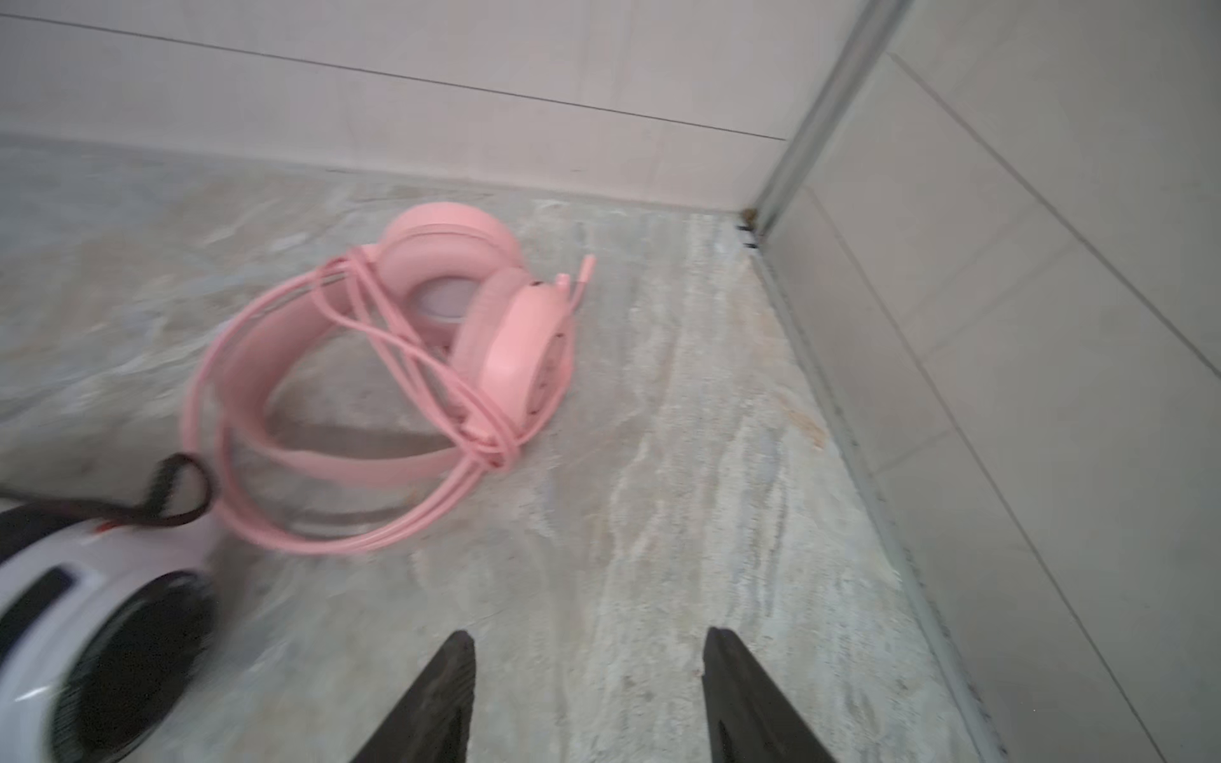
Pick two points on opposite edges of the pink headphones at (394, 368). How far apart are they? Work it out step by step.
Actual size ≈ 16.5 cm
Endpoints: (332, 260), (467, 493)
Apparent size = √((467 - 332)² + (493 - 260)²) = 269 px
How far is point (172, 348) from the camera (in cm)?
28.8
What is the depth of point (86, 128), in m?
0.373
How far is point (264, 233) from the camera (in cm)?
35.3
